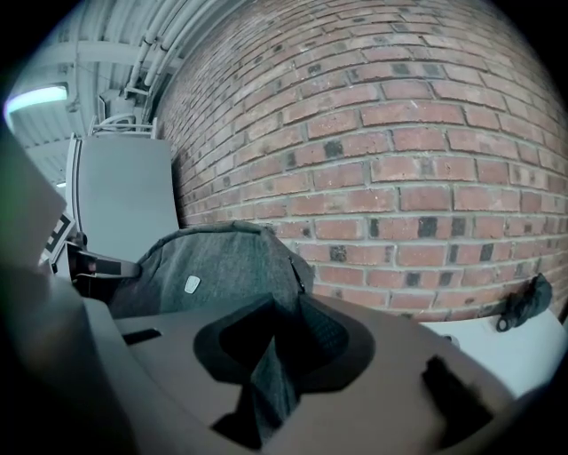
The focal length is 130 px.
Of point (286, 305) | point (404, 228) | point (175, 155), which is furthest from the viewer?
point (175, 155)

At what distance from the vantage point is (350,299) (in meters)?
0.307

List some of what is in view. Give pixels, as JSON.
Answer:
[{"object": "backpack", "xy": [213, 262]}]

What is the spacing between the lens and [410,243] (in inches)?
8.50

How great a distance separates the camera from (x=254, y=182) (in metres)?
0.383

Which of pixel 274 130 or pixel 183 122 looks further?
pixel 183 122

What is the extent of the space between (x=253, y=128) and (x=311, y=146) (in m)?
0.200

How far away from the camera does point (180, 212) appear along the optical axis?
29.56 inches

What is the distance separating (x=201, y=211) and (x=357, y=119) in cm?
68.1

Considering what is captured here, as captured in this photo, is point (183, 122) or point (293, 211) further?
point (183, 122)

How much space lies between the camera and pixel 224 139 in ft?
1.338

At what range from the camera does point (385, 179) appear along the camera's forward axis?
219mm

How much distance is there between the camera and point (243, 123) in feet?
1.160

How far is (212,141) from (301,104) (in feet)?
1.261

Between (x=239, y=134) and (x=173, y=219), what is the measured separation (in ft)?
1.893

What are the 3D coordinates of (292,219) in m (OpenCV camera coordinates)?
(0.017, -0.023, 0.345)

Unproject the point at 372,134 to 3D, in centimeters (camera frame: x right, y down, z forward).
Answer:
(17.2, -18.7, 20.9)

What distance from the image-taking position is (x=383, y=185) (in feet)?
0.733
